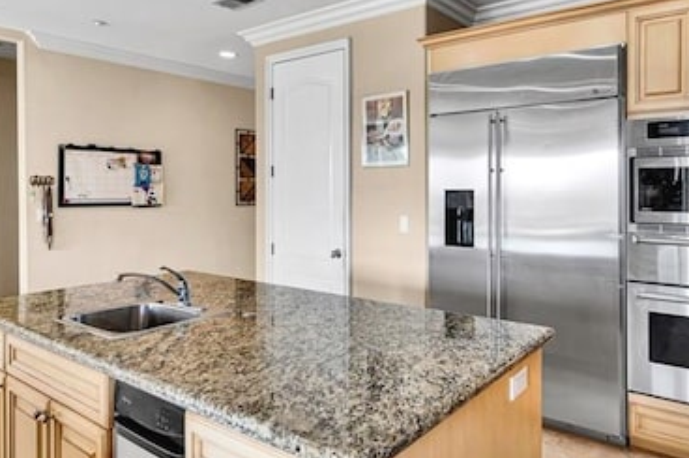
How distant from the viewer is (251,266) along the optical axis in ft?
20.6

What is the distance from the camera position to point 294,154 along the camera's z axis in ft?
13.1

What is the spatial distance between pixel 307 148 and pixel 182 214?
220cm

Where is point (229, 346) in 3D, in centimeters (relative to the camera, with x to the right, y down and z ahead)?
(-31, 33, 162)

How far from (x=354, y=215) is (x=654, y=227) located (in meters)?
1.94

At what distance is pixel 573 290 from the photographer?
2572 millimetres

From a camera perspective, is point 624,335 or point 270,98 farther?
point 270,98

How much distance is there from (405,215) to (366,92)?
888 millimetres

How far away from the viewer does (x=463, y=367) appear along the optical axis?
4.35ft

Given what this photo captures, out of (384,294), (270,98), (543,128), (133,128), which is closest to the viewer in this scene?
(543,128)

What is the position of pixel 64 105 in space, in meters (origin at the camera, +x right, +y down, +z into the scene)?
(-2.29, -1.07, 4.74)

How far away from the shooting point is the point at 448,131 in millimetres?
3008

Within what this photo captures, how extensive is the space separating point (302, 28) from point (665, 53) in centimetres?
254

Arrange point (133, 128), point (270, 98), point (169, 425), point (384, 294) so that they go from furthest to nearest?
point (133, 128)
point (270, 98)
point (384, 294)
point (169, 425)

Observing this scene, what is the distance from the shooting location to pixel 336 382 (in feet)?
4.22

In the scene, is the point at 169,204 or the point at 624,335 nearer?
the point at 624,335

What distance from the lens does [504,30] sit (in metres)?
2.72

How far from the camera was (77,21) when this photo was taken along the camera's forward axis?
419cm

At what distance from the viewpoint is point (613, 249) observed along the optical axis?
2413 mm

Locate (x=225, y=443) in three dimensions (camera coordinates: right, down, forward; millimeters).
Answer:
(-235, 448, 1217)

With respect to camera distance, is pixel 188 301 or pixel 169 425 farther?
pixel 188 301

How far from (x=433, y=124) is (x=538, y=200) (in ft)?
2.70

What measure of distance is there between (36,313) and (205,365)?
1018 mm
